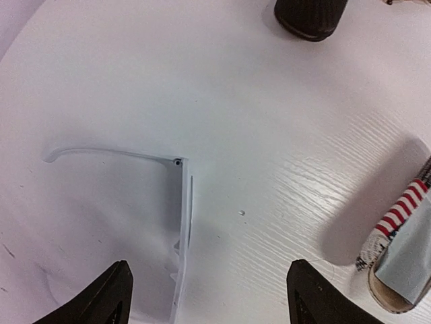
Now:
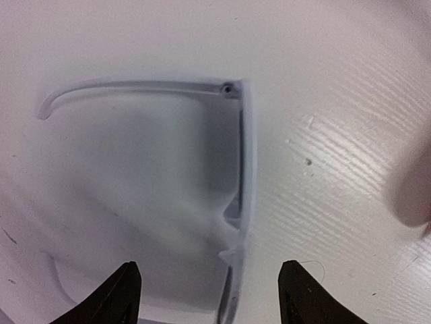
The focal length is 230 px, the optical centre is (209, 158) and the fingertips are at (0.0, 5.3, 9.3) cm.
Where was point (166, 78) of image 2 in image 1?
[137, 149]
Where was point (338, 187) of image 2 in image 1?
[267, 232]
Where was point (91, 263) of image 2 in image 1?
[76, 277]
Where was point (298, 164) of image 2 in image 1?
[234, 214]
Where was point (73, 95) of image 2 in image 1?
[72, 150]
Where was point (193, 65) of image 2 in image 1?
[155, 143]
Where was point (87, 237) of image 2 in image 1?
[75, 257]
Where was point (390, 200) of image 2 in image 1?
[318, 244]
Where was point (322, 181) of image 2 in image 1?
[253, 228]
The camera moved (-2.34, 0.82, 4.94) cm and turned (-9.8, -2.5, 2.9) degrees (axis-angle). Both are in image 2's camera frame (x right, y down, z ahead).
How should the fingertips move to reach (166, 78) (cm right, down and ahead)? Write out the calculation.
Same point in image 1: (137, 149)
Lens distortion: too large to triangulate
Estimated depth: about 13.1 cm
Right of the camera: about -2.6 cm
Down from the camera: about -4.8 cm
Offset = (right, down, depth) - fingertips = (-2.6, -4.8, 13.1) - (0.0, 5.3, 9.3) = (-2.6, -10.1, 3.8) cm
Between the fingers? no
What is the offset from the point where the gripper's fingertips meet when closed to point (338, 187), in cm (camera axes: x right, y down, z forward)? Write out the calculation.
Same point in image 1: (267, 232)
Lens distortion: too large to triangulate
Estimated depth: about 12.3 cm
Right of the camera: about 7.8 cm
Down from the camera: about 1.8 cm
Offset = (right, down, depth) - fingertips = (7.8, 1.8, 12.3) - (0.0, 5.3, 9.3) = (7.8, -3.5, 3.0) cm
Between the fingers? no
